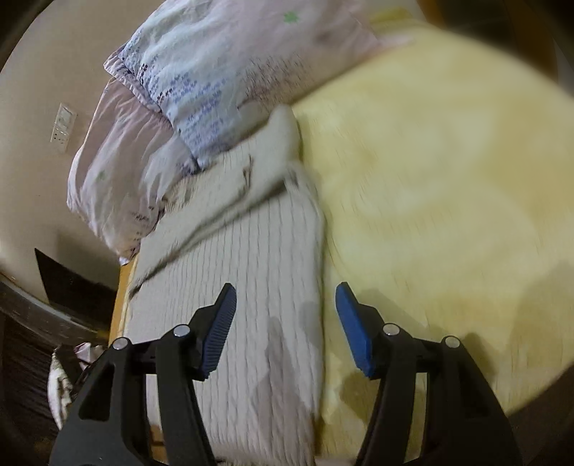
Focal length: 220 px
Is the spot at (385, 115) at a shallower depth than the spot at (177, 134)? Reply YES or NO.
YES

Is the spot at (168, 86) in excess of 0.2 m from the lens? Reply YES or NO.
YES

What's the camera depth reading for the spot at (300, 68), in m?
~0.266 m

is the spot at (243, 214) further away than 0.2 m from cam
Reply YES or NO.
YES

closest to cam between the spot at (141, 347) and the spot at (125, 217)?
the spot at (141, 347)

